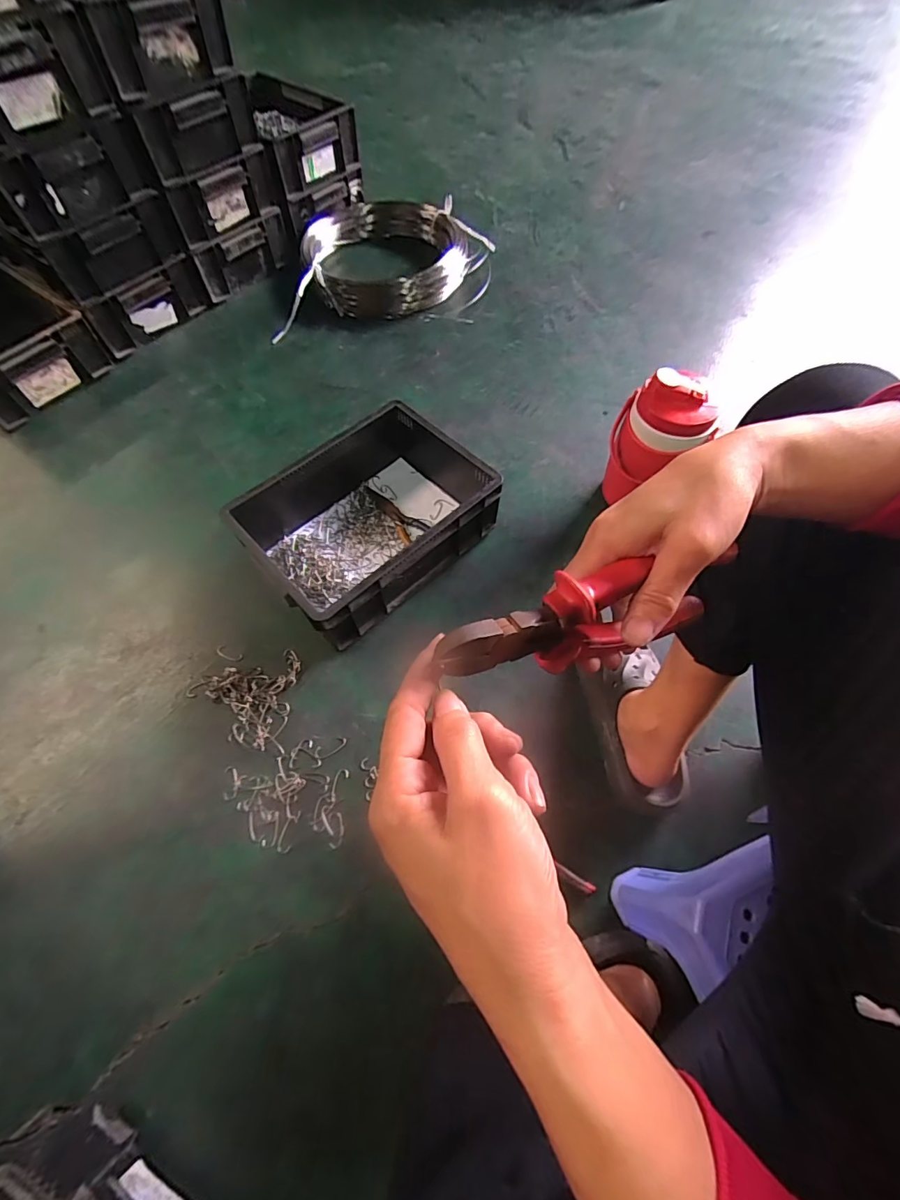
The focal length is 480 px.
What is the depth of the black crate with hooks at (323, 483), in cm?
73.8
